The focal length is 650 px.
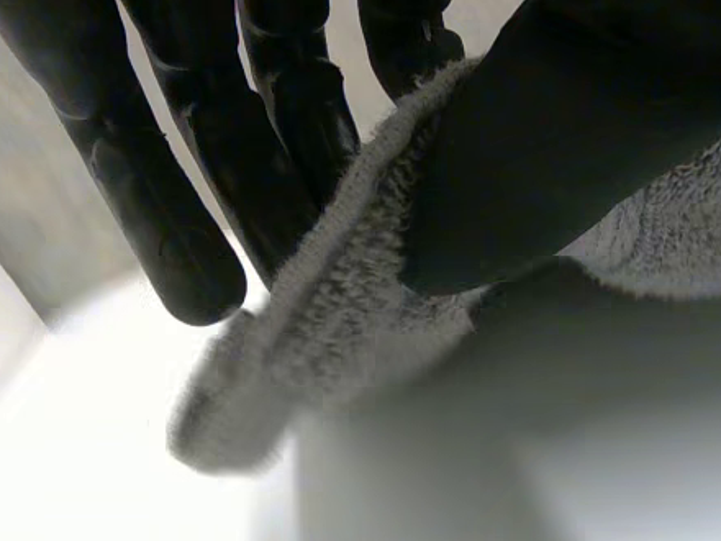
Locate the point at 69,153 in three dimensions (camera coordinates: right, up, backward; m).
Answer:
(-0.281, 0.113, -0.636)

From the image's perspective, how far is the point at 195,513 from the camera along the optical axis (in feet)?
1.052

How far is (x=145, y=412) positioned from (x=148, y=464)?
6.8cm

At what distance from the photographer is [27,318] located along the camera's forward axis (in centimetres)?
64.1

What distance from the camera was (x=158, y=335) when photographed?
56.4 centimetres

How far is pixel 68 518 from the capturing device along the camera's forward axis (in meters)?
0.366

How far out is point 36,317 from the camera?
65.7 cm

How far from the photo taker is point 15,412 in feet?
1.777

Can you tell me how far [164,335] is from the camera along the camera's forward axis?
55.8cm

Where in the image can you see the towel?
(343, 310)

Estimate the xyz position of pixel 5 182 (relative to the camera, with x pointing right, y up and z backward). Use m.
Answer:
(-0.344, 0.084, -0.635)

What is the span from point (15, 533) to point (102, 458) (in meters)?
0.064

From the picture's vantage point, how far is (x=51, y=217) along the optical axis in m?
0.651

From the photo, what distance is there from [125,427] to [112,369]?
11.7 centimetres
